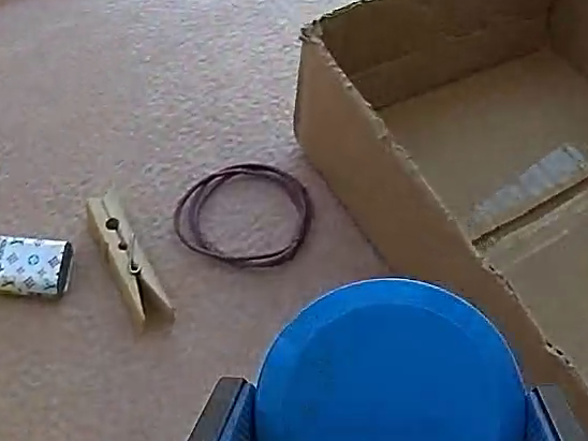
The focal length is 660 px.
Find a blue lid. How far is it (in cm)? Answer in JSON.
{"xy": [388, 398], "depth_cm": 11.1}
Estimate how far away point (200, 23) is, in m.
0.32
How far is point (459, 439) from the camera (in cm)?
11.0
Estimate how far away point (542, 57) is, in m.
0.34
